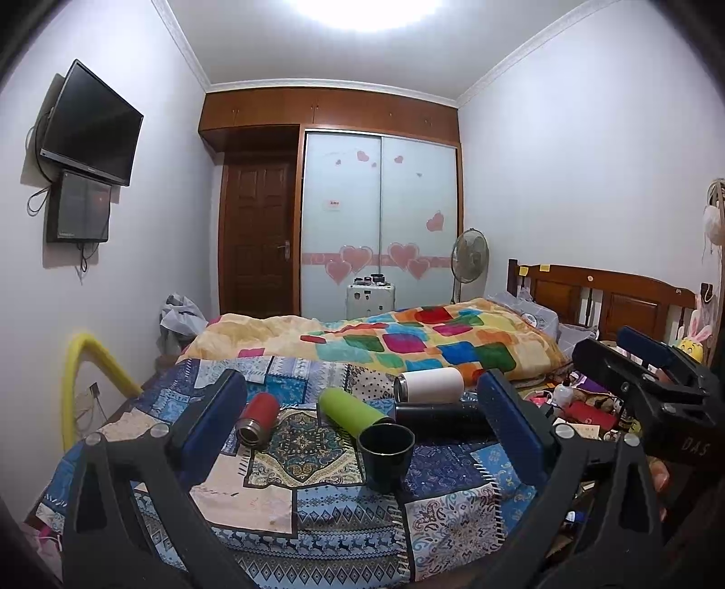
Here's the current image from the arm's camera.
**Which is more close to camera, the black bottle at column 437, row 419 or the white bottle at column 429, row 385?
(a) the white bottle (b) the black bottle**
b

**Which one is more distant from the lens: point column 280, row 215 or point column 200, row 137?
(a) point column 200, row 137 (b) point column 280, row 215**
b

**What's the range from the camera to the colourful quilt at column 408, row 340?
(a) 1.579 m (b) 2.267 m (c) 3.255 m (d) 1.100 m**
d

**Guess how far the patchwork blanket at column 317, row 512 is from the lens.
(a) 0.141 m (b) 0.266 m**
b

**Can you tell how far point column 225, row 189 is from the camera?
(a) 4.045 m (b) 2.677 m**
b

